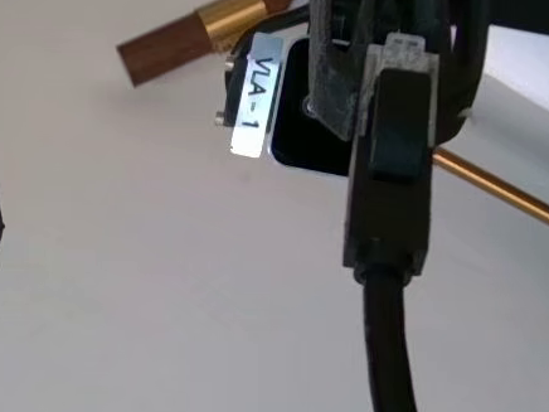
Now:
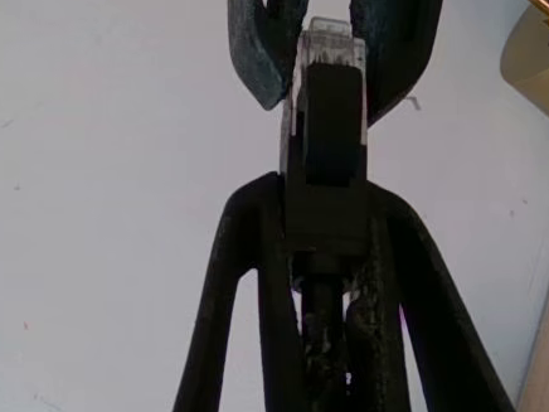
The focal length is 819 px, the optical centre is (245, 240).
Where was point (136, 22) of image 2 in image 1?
[230, 318]
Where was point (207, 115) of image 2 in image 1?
[308, 401]
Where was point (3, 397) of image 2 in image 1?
out of view
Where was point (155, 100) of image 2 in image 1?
[256, 391]
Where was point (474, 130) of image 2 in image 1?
out of view
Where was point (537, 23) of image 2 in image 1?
out of view
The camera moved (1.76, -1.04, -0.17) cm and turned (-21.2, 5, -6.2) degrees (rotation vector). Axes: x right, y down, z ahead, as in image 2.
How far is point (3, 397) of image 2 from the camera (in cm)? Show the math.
Match in image 1: out of view, so can't triangulate
Depth by eye ≈ 39.9 cm
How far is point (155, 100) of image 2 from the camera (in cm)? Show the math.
Match in image 1: (256, 391)
Lens distortion: small
Without the rotation = (256, 391) rotated by (21.2, -5, 6.2) degrees = (184, 81)
Disparity in x = 184 - 155 = 29 px
Pixels from centre = 184 - 245 = -61 px
Depth = (focal length × move right - pixels from centre × move ahead) / disparity = (819 × 1.76 - (-61) × (-0.17)) / 29 = (1441.44 - 10.37) / 29 = 1431.07 / 29 = 49.3 cm
